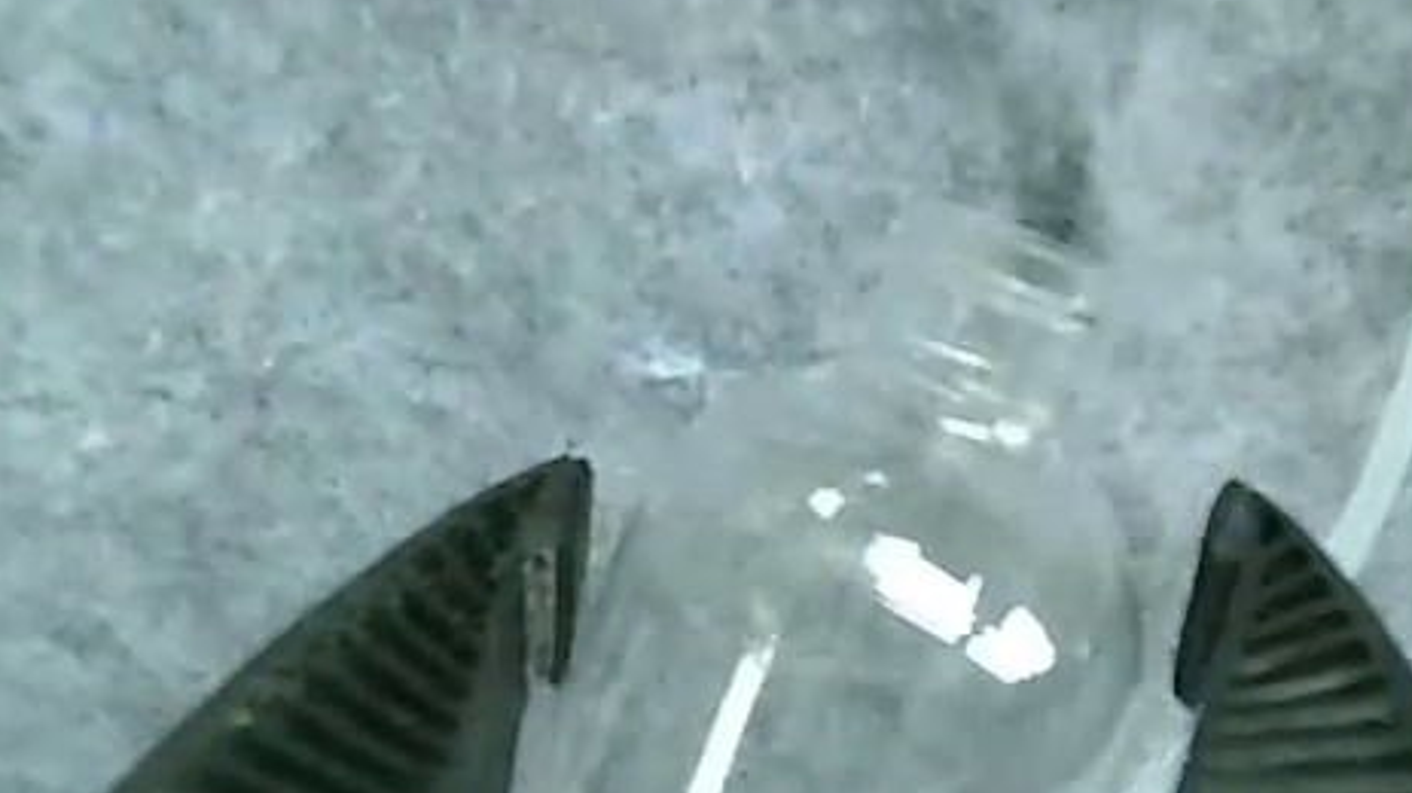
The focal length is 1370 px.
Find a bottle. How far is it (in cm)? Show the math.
Location: (852, 684)
Endpoints: (619, 549), (1113, 731)
Span in the image = √((1113 − 619)² + (731 − 549)²) = 526 px
Actual span ≈ 5.2 cm
Depth = focal length × actual span / span in the image = 1370 × 5.2 / 526 = 13.5 cm
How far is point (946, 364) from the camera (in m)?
0.129
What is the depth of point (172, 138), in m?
0.121
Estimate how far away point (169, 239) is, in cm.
12.2
